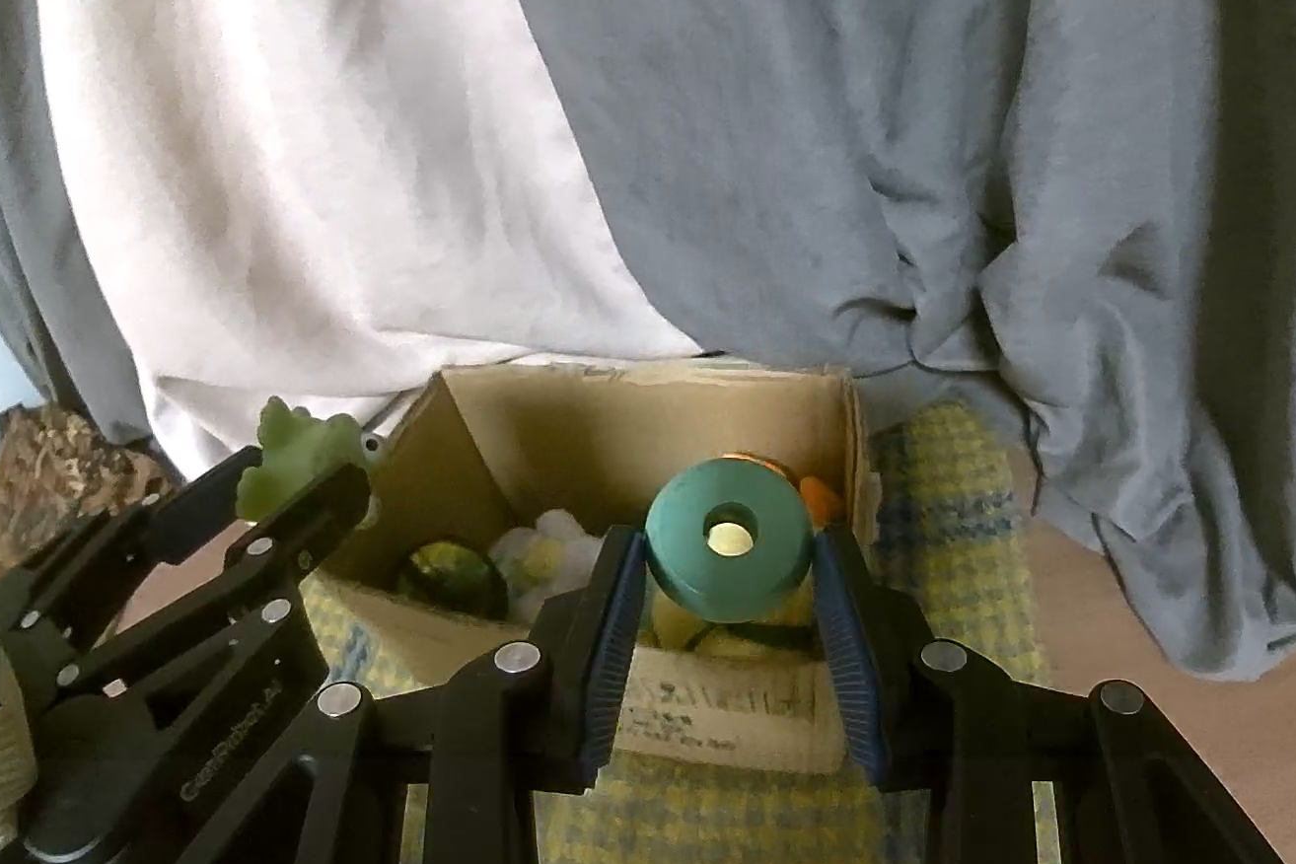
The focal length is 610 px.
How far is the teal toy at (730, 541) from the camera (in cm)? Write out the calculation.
Real span ~ 3.4 cm
Edge pixels: (723, 458), (737, 622)
Span in the image = sqrt((737 - 723)**2 + (622 - 458)**2) = 165 px
Distance from the camera = focal length * real span / span in the image = 610 * 3.4 / 165 = 12.6 cm
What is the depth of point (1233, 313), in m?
0.28
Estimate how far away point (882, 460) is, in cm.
43.3
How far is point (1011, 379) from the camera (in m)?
0.34
